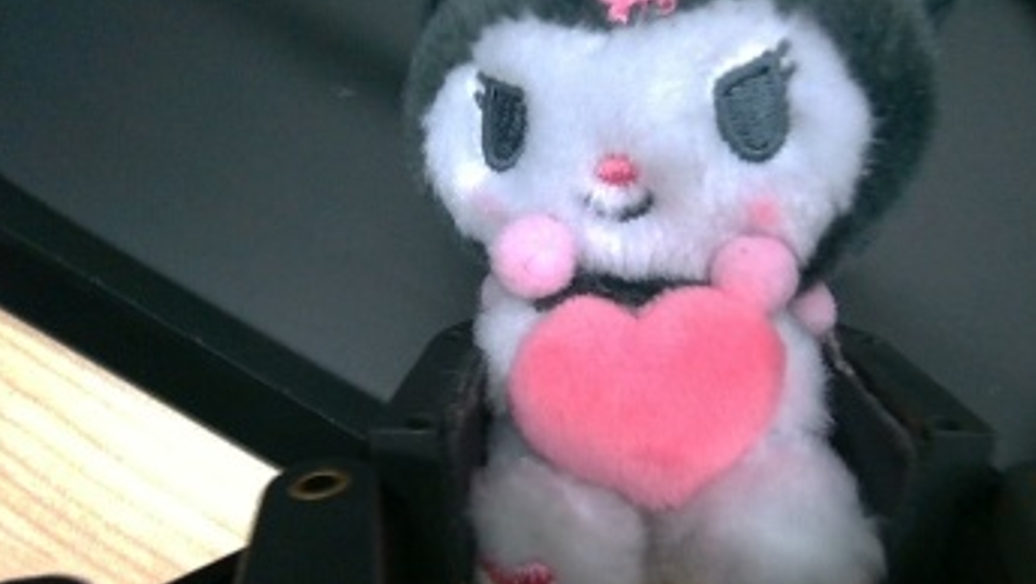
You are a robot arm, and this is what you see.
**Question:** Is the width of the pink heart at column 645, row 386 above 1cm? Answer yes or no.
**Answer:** yes

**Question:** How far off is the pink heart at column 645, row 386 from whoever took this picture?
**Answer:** ~6.5cm

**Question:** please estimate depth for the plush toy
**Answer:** ~6.9cm

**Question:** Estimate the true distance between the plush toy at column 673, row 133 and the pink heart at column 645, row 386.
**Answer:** ~2.7cm

